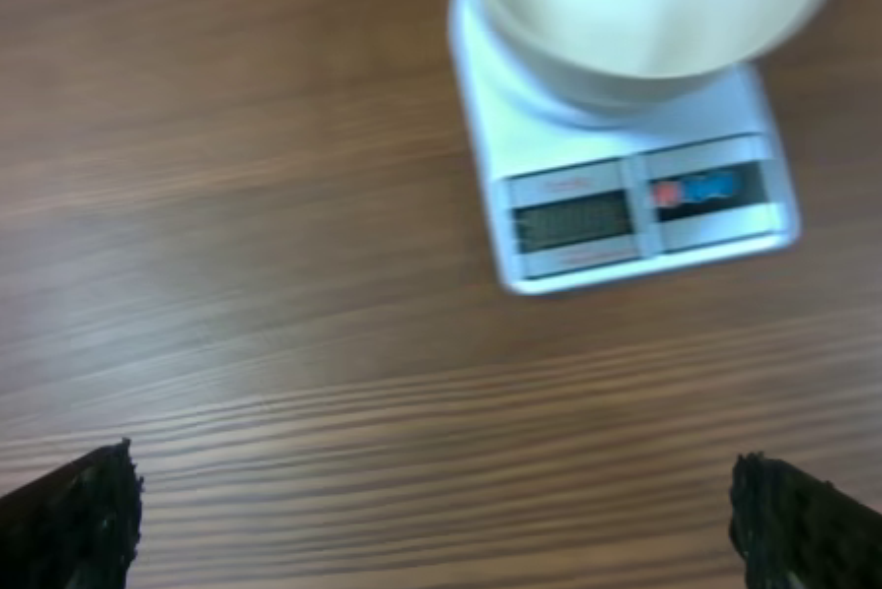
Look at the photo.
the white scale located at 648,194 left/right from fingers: 10.4 centimeters to the right
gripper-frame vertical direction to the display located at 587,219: down
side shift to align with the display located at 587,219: 7.2 centimeters to the right
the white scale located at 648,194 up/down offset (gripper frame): 4.3 centimeters down
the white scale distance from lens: 33.4 centimeters
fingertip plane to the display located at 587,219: 23.8 centimeters
